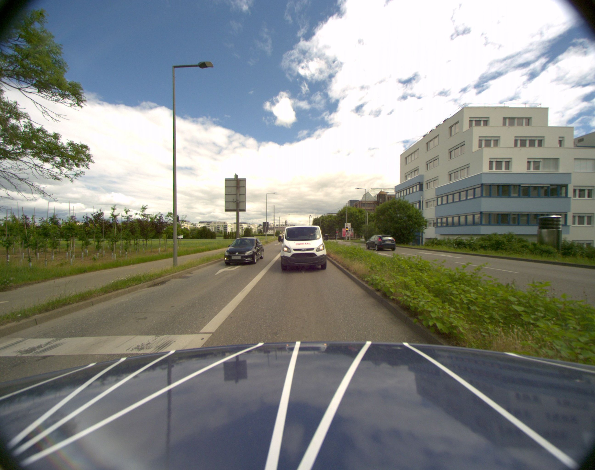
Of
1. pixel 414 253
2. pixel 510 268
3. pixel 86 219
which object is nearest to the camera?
pixel 510 268

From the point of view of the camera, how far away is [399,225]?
24891 mm

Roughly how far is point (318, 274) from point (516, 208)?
33.5m

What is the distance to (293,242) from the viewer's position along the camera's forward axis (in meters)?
9.38

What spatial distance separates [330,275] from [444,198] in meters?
37.2

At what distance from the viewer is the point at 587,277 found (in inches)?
290

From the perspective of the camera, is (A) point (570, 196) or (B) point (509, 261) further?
(A) point (570, 196)

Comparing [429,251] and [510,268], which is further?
[429,251]

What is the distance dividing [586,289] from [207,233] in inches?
3355

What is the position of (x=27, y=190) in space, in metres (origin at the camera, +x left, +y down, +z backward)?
(11.57, -2.01, -8.92)

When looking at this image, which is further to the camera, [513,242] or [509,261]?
[513,242]

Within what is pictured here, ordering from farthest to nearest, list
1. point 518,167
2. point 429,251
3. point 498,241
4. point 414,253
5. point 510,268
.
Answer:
1. point 518,167
2. point 498,241
3. point 429,251
4. point 414,253
5. point 510,268

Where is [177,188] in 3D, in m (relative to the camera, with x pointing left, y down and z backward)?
(6.19, -2.48, -10.65)

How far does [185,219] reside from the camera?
92.7 ft

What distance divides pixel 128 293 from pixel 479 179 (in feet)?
122

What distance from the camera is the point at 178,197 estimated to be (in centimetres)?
1069

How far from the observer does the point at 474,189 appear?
28.4m

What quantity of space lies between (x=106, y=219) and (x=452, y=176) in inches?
2065

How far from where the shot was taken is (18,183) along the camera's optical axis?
8.47 meters

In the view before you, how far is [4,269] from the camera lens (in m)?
11.5

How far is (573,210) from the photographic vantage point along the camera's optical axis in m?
28.2

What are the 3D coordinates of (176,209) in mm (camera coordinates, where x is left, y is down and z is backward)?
(6221, -1428, -10649)

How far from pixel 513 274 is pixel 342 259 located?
6545 millimetres
